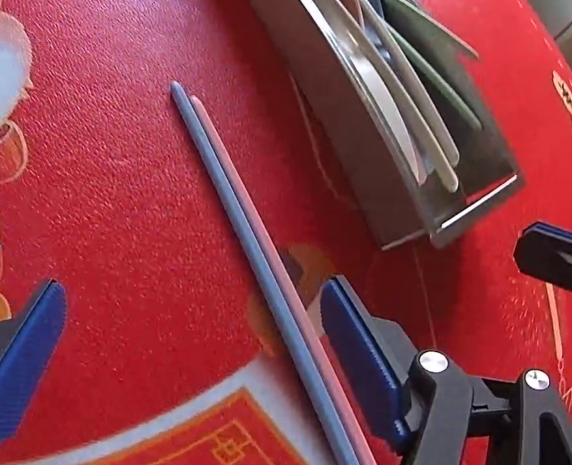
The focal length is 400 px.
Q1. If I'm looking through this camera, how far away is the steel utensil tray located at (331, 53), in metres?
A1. I'd say 0.160 m.

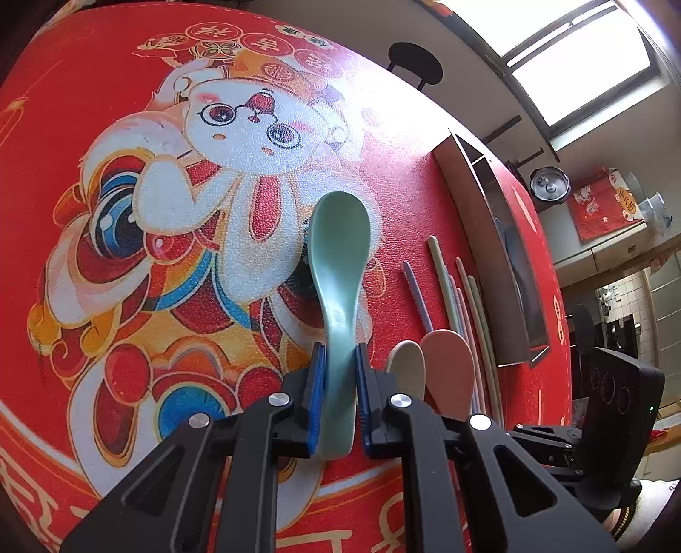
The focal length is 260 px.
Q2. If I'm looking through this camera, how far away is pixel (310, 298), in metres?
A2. I'd say 0.143 m.

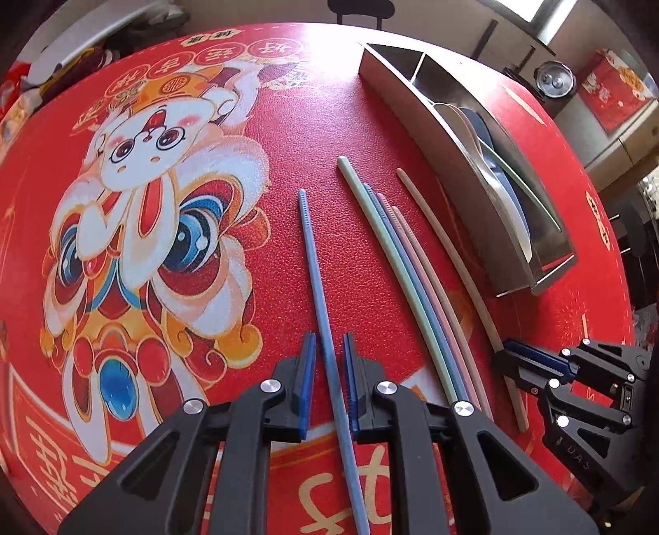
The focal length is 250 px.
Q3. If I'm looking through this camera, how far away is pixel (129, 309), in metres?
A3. I'd say 0.120 m.

